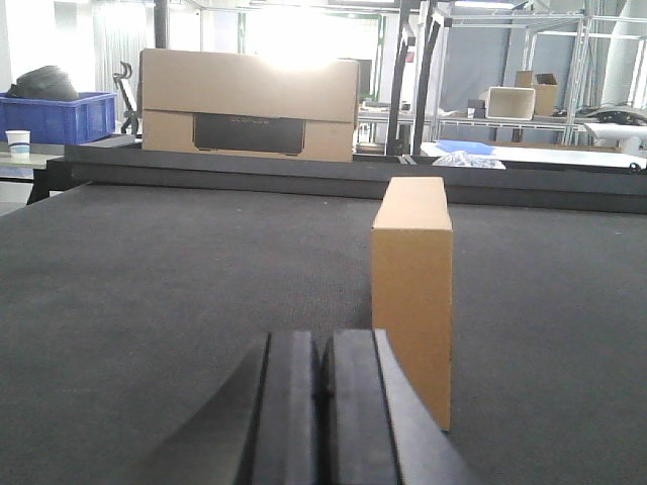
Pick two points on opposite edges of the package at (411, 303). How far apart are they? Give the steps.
Physical size ≈ 5.3 cm
Endpoints: (372, 303), (452, 303)
Size in the image = 452 - 372 = 80 px
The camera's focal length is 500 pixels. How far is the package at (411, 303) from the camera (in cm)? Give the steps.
Distance from the camera = focal length × physical size / size in the image = 500 × 5.3 / 80 = 33.1 cm
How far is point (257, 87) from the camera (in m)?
1.090
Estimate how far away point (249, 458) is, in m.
0.076
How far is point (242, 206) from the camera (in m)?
0.991
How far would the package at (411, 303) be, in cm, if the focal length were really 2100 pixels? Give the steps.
Distance from the camera = focal length × physical size / size in the image = 2100 × 5.3 / 80 = 139.1 cm
